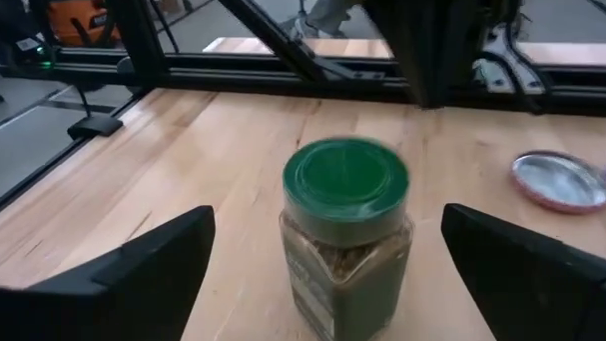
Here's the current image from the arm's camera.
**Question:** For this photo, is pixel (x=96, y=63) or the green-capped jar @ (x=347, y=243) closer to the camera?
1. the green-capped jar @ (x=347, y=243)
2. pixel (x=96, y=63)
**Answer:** 1

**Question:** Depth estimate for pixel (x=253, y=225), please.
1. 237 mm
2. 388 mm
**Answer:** 1

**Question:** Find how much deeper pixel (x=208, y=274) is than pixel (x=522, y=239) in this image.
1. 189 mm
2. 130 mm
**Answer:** 2

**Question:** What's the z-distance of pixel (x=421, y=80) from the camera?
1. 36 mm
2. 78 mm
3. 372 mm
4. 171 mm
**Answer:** 4

